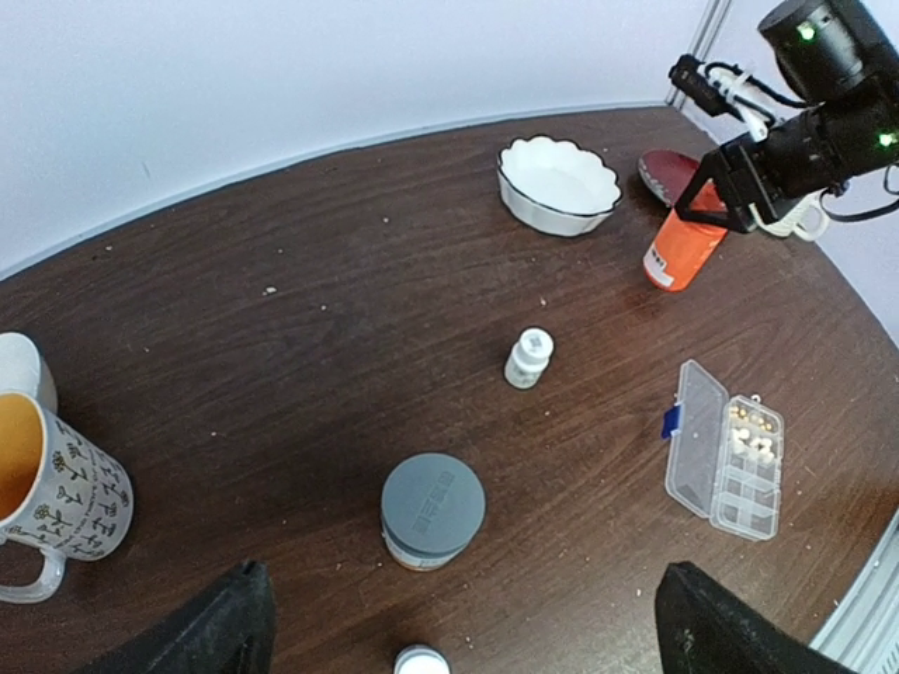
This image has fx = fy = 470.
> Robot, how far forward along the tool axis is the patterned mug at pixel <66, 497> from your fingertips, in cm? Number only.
8.4
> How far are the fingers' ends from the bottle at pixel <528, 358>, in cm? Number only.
26.6
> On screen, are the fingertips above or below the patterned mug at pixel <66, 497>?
below
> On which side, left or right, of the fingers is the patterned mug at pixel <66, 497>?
left
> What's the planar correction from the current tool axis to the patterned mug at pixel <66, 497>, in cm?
23.6 to the left, 7.6 down
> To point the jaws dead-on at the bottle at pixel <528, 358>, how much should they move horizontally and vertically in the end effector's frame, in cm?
4.6 to the right, 6.3 down
